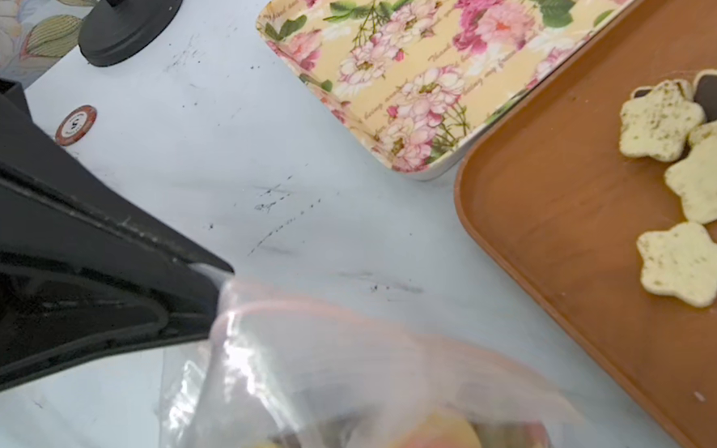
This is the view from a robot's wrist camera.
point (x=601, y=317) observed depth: 20.8 centimeters.
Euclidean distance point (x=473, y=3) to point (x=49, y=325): 28.2 centimeters.
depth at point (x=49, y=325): 12.9 centimeters.
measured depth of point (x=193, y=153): 36.3 centimeters.
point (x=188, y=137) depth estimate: 37.6 centimeters.
